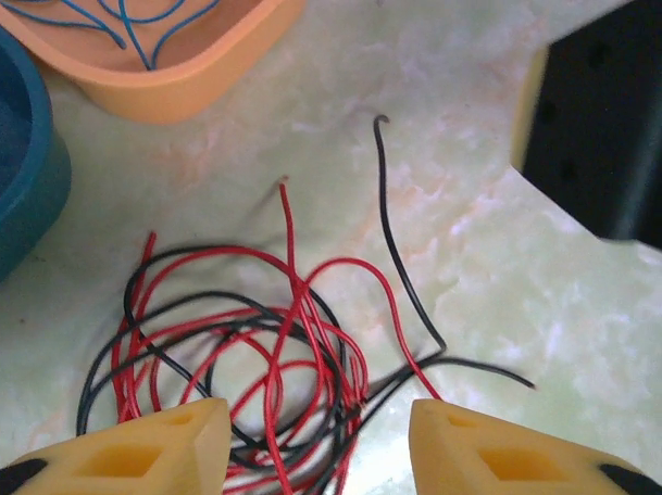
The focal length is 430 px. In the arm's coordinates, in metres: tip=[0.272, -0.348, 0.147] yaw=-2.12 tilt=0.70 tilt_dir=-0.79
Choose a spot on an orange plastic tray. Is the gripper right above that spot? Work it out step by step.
Orange plastic tray: pixel (209, 54)
Spot straight below the gripper: (272, 359)
Gap right in the image ≈ -0.033 m
Gap up in the image ≈ 0.121 m
Image right, in the arm's axes = (cos(yaw), sin(yaw)) = (cos(-2.12), sin(-2.12)) = (-0.522, -0.853)
Image up, in the arm's axes = (-sin(yaw), cos(yaw)) = (0.853, -0.522)
Move = gap right · image right + gap up · image up = -0.033 · (-0.522, -0.853) + 0.121 · (0.853, -0.522) = (0.120, -0.035) m
Target = tip + move = (0.272, -0.348) + (0.120, -0.035) = (0.392, -0.383) m
Length of the move = √(0.120² + (-0.035)²) = 0.125 m
Lined up (within 0.02 m)? 0.125 ≥ 0.02, so no
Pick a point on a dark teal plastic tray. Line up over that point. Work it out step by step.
Dark teal plastic tray: pixel (1, 176)
Spot straight below the gripper: (272, 359)
Gap right in the image ≈ -0.132 m
Gap up in the image ≈ 0.085 m
Image right, in the arm's axes = (cos(yaw), sin(yaw)) = (cos(-2.12), sin(-2.12)) = (-0.522, -0.853)
Image up, in the arm's axes = (-sin(yaw), cos(yaw)) = (0.853, -0.522)
Move = gap right · image right + gap up · image up = -0.132 · (-0.522, -0.853) + 0.085 · (0.853, -0.522) = (0.141, 0.068) m
Target = tip + move = (0.272, -0.348) + (0.141, 0.068) = (0.413, -0.280) m
Length of the move = √(0.141² + 0.068²) = 0.157 m
Already lined up (within 0.02 m)? 0.157 ≥ 0.02, so no
